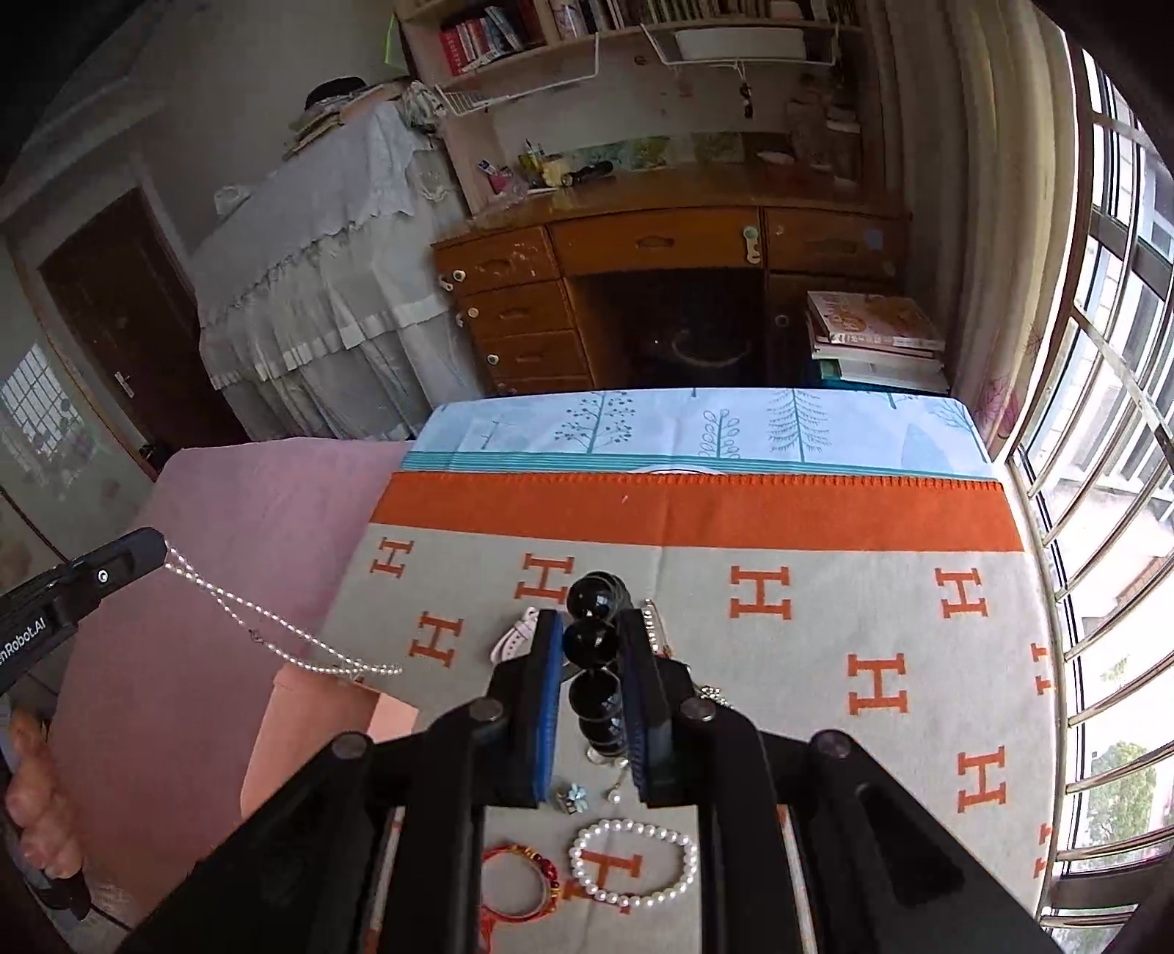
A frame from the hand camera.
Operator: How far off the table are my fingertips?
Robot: Approx. 18.7 centimetres.
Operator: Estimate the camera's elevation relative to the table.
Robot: Approx. 30.7 centimetres.
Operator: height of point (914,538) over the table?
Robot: Approx. 0.0 centimetres.
